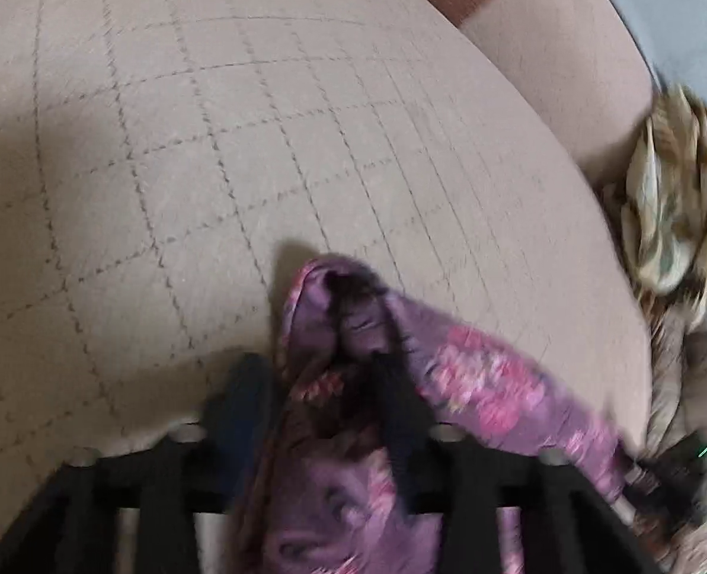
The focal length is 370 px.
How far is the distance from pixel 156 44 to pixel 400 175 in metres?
0.152

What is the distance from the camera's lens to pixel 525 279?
272 mm

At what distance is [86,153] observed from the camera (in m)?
0.106

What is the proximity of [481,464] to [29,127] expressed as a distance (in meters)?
0.186

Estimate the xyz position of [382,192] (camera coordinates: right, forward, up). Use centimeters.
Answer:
(1.6, 19.3, 5.1)

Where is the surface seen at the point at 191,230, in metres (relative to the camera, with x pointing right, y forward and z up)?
(-0.062, 0.129, 0.021)

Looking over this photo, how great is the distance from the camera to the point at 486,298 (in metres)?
0.232

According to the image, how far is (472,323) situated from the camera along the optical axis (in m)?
0.217

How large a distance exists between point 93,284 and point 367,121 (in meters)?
0.168

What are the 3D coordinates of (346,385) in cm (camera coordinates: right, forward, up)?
(-0.2, 12.5, -3.5)

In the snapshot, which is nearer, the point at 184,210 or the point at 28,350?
the point at 28,350

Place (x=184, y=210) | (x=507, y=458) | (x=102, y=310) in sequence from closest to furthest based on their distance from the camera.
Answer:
(x=507, y=458), (x=102, y=310), (x=184, y=210)

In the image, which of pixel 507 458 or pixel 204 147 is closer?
pixel 507 458

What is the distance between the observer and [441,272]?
0.210m

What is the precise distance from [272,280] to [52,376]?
0.094m

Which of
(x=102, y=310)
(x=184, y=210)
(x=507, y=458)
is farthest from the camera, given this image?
(x=184, y=210)

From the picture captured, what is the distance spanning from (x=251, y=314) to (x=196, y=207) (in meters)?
0.048

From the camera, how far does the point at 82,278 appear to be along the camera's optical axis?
102 mm

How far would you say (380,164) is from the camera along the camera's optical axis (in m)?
0.197

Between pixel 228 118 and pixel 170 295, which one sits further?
pixel 228 118

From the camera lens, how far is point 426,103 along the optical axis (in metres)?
0.241

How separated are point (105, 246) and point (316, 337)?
86 mm

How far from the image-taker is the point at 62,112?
0.328 feet
